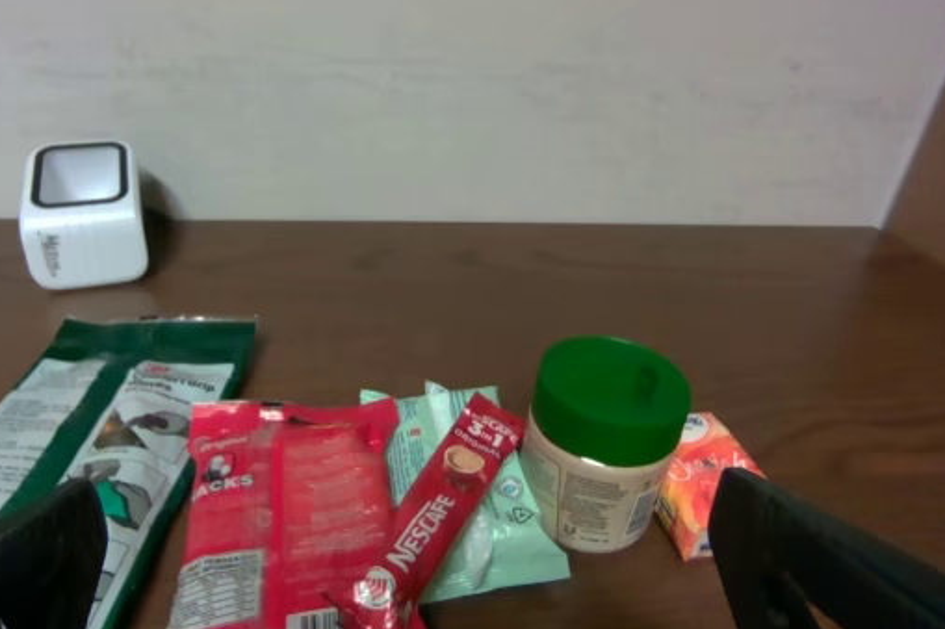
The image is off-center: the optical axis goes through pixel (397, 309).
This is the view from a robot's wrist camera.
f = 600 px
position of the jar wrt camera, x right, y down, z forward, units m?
(0.089, 0.039, 0.250)
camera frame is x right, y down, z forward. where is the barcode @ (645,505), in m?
(0.111, 0.088, 0.269)
